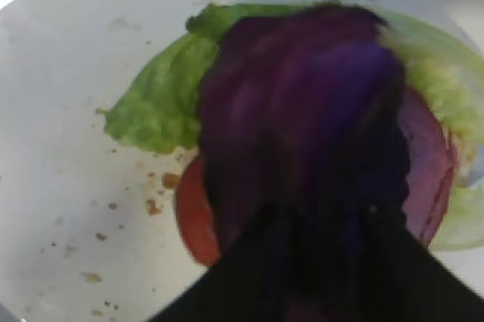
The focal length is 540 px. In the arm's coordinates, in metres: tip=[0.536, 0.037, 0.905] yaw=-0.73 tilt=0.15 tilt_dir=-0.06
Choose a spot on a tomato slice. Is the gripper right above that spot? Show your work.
Tomato slice: pixel (193, 213)
Going straight down, the gripper lands at: (326, 241)
Gap right in the picture ≈ -0.032 m
Gap up in the picture ≈ -0.007 m, after correcting for the viewing angle (in raw pixels, the point is above the landing spot)
Picture right, in the arm's axes = (cos(yaw), sin(yaw)) = (cos(-0.73), sin(-0.73)) = (0.745, -0.667)
Picture up, in the arm's axes = (-sin(yaw), cos(yaw)) = (0.667, 0.745)
Move = gap right × picture right + gap up × picture up = -0.032 × (0.745, -0.667) + (-0.007) × (0.667, 0.745) = (-0.029, 0.016) m
New position = tip + move = (0.536, 0.037) + (-0.029, 0.016) = (0.507, 0.053) m
Distance to move = √((-0.029)² + 0.016²) = 0.033 m
Lined up (within 0.02 m)? 0.033 ≥ 0.02, so no
